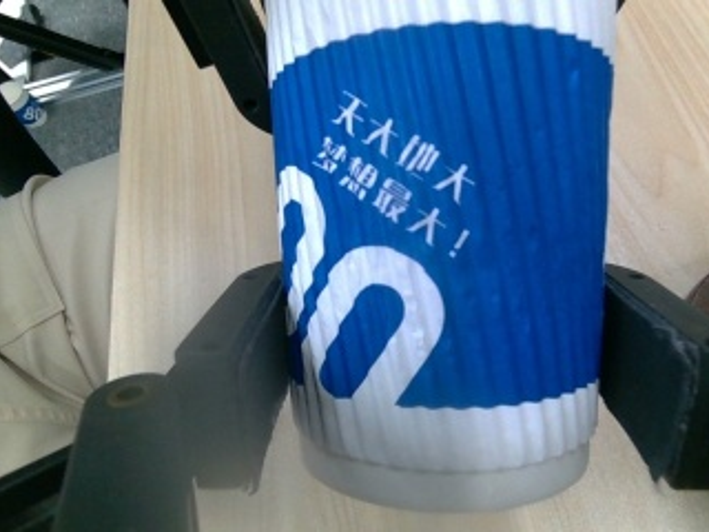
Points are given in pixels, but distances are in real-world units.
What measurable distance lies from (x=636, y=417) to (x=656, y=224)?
0.139 meters

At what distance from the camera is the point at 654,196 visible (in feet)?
0.623

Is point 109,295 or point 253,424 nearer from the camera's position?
point 253,424

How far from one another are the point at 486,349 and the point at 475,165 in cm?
2.7

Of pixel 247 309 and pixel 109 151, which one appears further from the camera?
pixel 109 151

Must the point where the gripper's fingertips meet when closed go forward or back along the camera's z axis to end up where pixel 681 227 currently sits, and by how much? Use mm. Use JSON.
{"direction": "forward", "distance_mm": 71}

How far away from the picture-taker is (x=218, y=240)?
21.8cm

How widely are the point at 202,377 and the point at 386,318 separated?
27 mm

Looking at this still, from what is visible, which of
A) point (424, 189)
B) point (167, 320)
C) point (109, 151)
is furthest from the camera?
point (109, 151)

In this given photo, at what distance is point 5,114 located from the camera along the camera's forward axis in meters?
0.419

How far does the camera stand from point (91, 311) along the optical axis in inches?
11.67

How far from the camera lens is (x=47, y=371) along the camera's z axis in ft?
0.976

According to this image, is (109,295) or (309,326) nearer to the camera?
(309,326)

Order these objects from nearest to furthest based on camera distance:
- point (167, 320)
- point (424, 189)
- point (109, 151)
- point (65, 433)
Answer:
1. point (424, 189)
2. point (167, 320)
3. point (65, 433)
4. point (109, 151)

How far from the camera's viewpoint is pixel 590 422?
80mm

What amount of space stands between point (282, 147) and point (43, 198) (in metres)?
0.306

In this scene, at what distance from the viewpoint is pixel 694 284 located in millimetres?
172

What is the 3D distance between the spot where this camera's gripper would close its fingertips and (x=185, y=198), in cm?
15.9

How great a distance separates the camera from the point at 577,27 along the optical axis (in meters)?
0.064

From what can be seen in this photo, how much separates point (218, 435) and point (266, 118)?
0.213 feet

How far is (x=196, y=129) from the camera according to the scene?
24.9cm

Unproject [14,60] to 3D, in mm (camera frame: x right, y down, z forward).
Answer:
(-800, -485, 1198)

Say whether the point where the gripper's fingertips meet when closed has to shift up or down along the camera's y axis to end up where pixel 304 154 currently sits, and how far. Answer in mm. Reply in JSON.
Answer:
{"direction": "up", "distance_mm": 24}

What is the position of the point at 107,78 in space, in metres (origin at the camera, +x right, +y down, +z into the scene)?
(-0.563, -0.429, 1.143)

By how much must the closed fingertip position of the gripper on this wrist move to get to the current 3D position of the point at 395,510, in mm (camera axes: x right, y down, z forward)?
(-4, 76, 50)

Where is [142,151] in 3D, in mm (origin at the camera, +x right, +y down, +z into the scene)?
(-105, -57, 248)

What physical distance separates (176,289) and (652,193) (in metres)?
0.205
